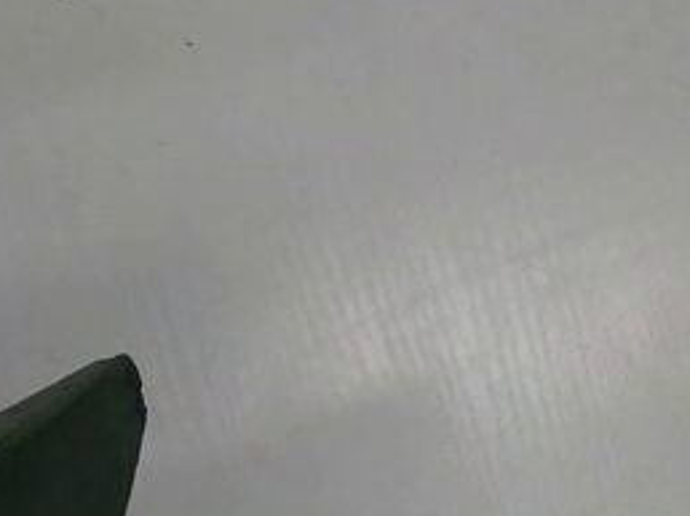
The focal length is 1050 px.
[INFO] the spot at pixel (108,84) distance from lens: 28.8 cm.
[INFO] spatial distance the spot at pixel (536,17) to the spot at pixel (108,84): 12.1 cm.
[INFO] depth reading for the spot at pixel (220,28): 29.2 cm.
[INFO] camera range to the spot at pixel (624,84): 30.3 cm.
